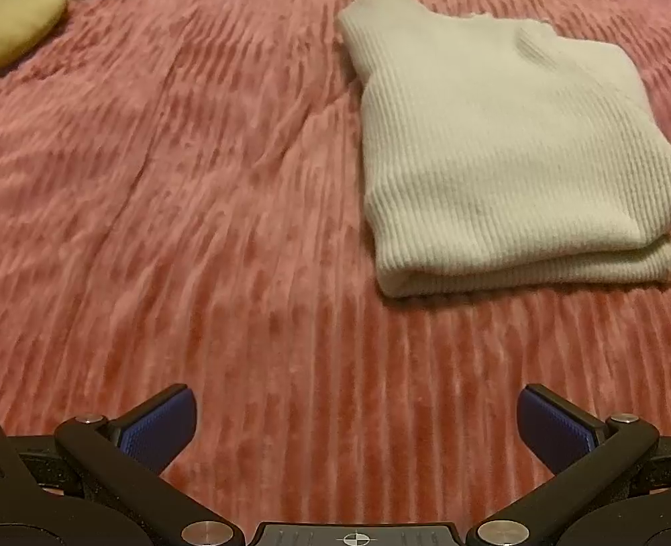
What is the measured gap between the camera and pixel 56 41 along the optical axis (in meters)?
0.51

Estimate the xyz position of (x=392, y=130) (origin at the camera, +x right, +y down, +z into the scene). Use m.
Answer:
(0.032, -0.080, 0.275)

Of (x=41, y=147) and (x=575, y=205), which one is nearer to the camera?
(x=575, y=205)

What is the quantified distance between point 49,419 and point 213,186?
0.631 feet

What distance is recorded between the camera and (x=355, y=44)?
34.6 cm

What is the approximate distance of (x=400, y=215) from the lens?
25.5cm

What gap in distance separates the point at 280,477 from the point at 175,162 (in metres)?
0.25

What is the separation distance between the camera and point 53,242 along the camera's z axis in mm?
315

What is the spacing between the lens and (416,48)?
318 mm

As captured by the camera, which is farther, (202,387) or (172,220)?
(172,220)

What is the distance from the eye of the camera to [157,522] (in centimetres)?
6.2

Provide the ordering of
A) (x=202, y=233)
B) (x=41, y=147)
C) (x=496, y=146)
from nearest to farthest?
(x=496, y=146)
(x=202, y=233)
(x=41, y=147)

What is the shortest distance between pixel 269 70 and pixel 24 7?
370 mm

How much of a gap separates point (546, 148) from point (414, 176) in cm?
8.4

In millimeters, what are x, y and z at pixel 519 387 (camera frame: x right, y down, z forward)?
(91, 57, 233)

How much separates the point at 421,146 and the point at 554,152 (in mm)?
80

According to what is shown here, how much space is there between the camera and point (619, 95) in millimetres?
274

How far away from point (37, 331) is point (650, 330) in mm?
364

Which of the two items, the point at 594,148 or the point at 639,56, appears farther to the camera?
the point at 639,56

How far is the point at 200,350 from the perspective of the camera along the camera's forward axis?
0.855 ft

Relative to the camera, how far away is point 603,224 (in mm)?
245

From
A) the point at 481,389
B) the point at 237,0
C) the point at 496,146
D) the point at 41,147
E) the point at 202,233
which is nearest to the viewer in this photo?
the point at 481,389

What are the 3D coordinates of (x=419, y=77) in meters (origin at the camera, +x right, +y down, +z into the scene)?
(0.052, -0.121, 0.293)
